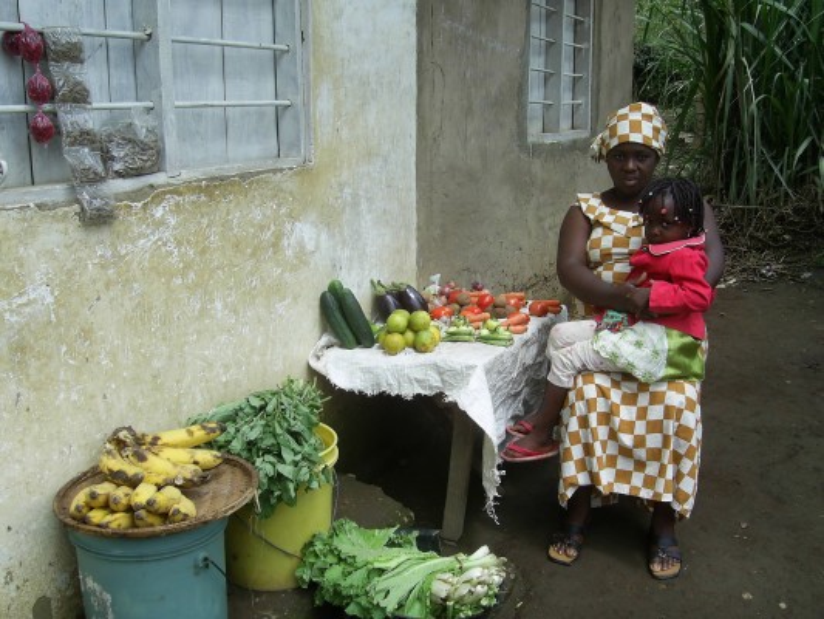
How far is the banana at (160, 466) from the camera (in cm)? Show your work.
Edges: (123, 451), (204, 480)
Actual size ≈ 28.4 cm
Size in the image = √((204 - 123)² + (480 - 451)²) = 86 px
Focal length ≈ 870 px
Distance from the camera = focal length · actual size / size in the image = 870 · 28.4 / 86 = 287.3 cm
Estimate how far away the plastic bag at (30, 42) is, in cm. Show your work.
Edges: (30, 26), (30, 63)
Actual size ≈ 11.6 cm
Size in the image = 63 - 26 = 37 px
Distance from the camera = focal length · actual size / size in the image = 870 · 11.6 / 37 = 272.8 cm
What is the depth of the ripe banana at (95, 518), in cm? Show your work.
Edges: (84, 515), (110, 515)
Actual size ≈ 7.9 cm
Size in the image = 110 - 84 = 26 px
Distance from the camera = focal length · actual size / size in the image = 870 · 7.9 / 26 = 264.3 cm
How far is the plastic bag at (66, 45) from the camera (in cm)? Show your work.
Edges: (44, 45), (84, 45)
Actual size ≈ 12.5 cm
Size in the image = 84 - 44 = 40 px
Distance from the camera = focal length · actual size / size in the image = 870 · 12.5 / 40 = 271.9 cm
